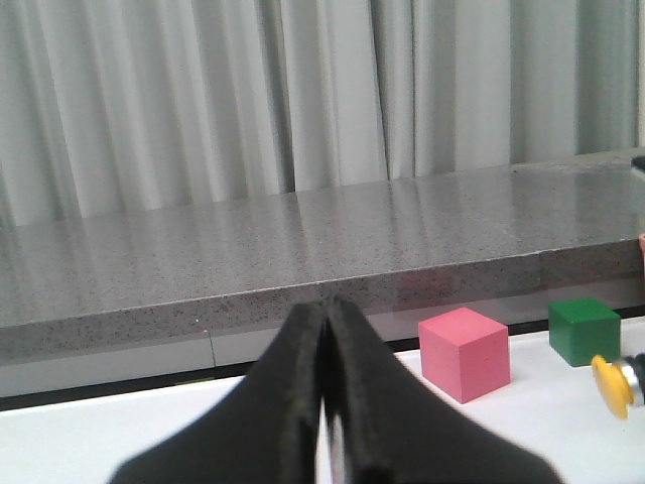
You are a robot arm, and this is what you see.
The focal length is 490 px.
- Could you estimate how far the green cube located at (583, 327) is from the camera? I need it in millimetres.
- approx. 488 millimetres
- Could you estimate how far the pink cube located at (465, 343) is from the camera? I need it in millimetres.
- approx. 454 millimetres
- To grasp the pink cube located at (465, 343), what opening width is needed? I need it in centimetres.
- approx. 8 centimetres
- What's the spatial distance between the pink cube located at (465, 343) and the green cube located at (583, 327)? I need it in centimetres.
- approx. 13 centimetres
